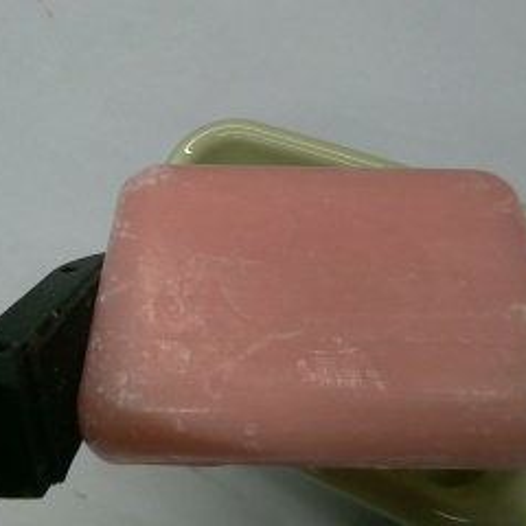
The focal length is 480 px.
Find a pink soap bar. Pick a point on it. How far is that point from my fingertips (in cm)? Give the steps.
Where the fingertips would meet: at (310, 290), depth ≈ 11.2 cm
Pink soap bar: at (327, 334), depth ≈ 7.0 cm
Forward = object depth - fingertip depth = 7.0 - 11.2 = -4.2 cm
Right of the fingertips ≈ -0.1 cm
Down from the fingertips ≈ 0.4 cm
Distance = √(forward² + right² + down²) = √((-4.2)² + (-0.1)² + 0.4²) = 4.2 cm
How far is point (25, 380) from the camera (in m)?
0.06
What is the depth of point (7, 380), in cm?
6.3
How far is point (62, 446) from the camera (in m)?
0.07
